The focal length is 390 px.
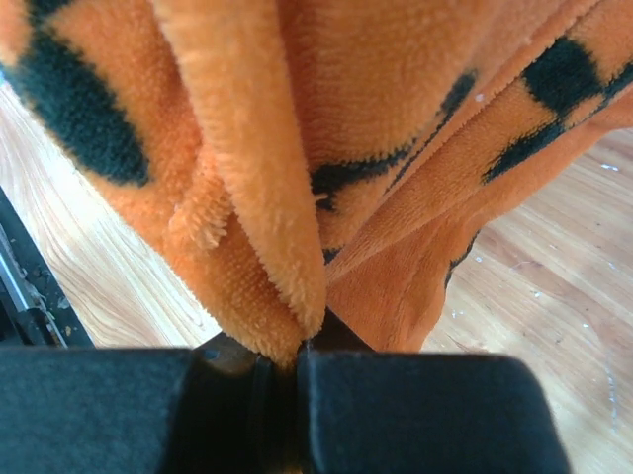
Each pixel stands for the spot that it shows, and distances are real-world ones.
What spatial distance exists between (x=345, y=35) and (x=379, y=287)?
0.338 feet

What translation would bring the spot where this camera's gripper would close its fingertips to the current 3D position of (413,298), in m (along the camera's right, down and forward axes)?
(0.048, 0.007, 0.011)

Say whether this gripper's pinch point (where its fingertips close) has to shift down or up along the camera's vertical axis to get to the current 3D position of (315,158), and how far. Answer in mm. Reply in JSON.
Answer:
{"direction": "up", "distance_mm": 33}

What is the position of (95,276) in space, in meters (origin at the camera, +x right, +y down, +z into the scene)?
(-0.191, 0.037, 0.335)

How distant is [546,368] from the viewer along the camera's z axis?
8.66 inches

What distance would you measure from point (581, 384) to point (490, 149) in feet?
0.63

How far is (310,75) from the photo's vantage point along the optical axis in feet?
0.19

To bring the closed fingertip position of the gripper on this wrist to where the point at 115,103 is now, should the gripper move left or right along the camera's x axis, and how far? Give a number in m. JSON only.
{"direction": "left", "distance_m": 0.022}

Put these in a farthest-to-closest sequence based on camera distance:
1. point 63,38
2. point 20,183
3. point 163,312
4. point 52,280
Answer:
point 20,183, point 52,280, point 163,312, point 63,38

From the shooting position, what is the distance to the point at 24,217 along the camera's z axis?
1.263 ft

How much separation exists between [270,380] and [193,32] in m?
0.06

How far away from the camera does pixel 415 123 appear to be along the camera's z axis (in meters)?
0.06

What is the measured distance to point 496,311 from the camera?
0.778ft

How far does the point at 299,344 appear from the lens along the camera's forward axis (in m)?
0.08

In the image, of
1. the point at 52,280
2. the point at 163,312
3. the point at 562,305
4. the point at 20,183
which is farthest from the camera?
the point at 20,183

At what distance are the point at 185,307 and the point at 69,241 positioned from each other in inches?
5.86

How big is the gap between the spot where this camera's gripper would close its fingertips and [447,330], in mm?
136

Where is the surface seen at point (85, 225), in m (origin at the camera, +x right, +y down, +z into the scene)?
(-0.214, -0.008, 0.357)

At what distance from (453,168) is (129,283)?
0.984ft

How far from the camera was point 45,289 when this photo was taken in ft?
1.14

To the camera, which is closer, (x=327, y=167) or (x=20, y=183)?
(x=327, y=167)

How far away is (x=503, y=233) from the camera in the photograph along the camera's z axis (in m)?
0.25

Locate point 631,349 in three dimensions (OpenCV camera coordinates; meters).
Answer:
(0.177, 0.064, 0.212)

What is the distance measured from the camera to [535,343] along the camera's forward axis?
226mm

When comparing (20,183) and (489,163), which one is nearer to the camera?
(489,163)

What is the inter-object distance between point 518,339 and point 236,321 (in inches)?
8.44
